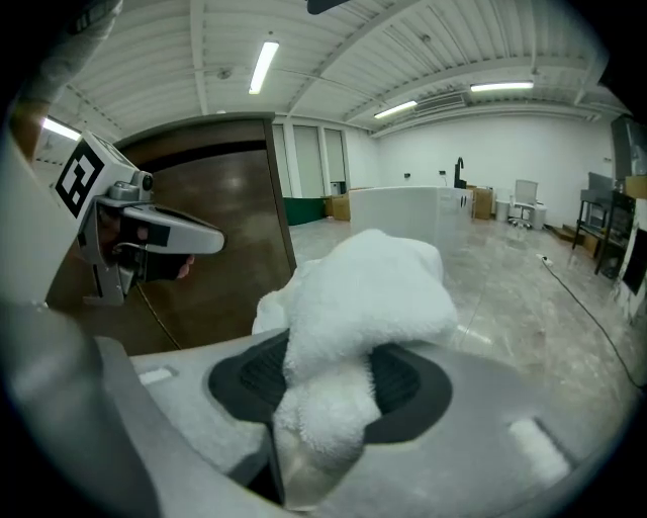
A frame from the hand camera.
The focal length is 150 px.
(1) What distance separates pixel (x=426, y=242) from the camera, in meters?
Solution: 0.80 m.
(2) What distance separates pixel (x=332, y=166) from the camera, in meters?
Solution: 4.38 m.
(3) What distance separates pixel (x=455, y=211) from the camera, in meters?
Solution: 0.92 m.
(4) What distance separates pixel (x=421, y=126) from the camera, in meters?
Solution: 3.32 m.
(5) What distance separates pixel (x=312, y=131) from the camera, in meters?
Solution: 3.72 m.
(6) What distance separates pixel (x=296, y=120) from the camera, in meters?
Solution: 3.29 m.
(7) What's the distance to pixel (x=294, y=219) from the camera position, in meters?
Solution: 3.42 m.
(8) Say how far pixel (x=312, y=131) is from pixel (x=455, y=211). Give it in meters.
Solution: 4.50 m.
